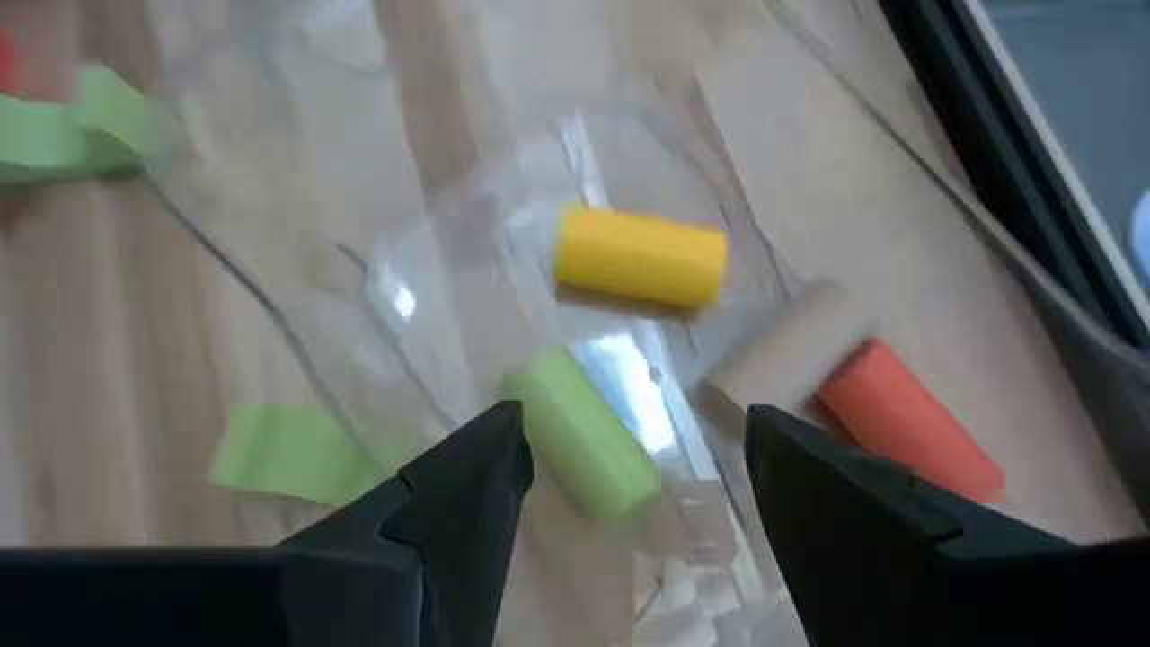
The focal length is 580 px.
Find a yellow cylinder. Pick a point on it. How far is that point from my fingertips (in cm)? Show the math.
Where the fingertips would meet: at (640, 426), depth ≈ 10.9 cm
Yellow cylinder: at (644, 257), depth ≈ 20.8 cm
Forward = object depth - fingertip depth = 20.8 - 10.9 = 9.9 cm
Right of the fingertips ≈ 1.1 cm
Down from the fingertips ≈ -4.3 cm
Total distance = √(forward² + right² + down²) = √(9.9² + 1.1² + (-4.3)²) = 10.8 cm
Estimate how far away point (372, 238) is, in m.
0.24
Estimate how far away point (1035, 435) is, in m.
0.22
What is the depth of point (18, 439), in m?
0.22
